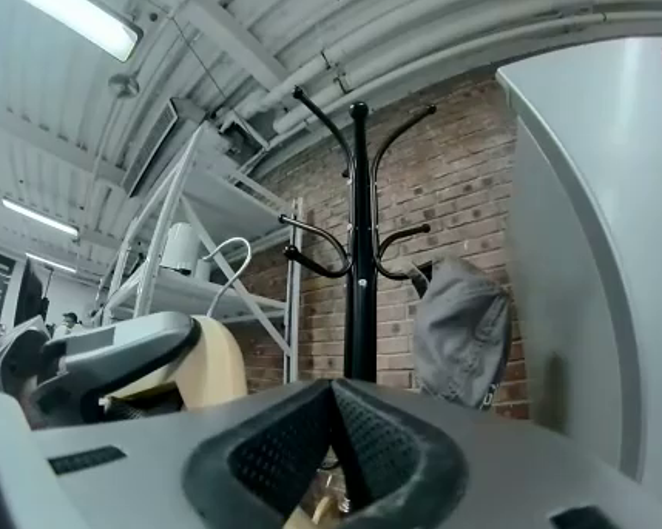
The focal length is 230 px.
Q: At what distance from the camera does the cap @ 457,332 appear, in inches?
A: Around 9.4 inches.
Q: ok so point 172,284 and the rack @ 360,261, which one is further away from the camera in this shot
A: The farther one is point 172,284.
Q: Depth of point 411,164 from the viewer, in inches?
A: 39.5 inches or so.
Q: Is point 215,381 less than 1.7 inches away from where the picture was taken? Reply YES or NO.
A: NO.
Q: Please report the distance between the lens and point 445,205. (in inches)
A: About 33.7 inches from the camera.
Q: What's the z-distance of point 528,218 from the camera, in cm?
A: It's roughly 36.0 centimeters from the lens.
